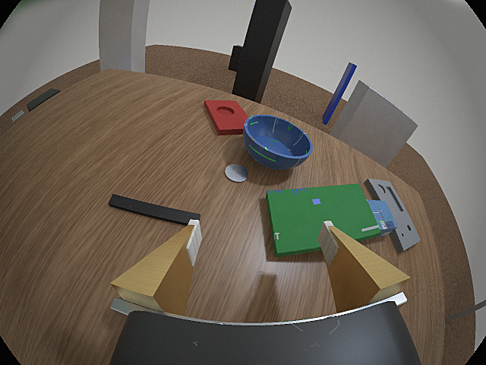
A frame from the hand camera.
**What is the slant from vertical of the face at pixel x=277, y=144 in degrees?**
About 89 deg.

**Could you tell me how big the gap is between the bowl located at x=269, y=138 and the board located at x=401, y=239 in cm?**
About 12.2 cm.

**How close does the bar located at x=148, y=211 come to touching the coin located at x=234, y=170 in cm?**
About 5.0 cm.

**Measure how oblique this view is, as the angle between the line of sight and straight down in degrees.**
About 43 deg.

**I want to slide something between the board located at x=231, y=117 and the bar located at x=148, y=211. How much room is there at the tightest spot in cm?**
About 11.7 cm.

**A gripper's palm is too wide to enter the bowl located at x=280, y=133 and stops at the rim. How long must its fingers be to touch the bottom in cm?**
About 2.6 cm.

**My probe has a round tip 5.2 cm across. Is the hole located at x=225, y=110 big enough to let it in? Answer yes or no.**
No.

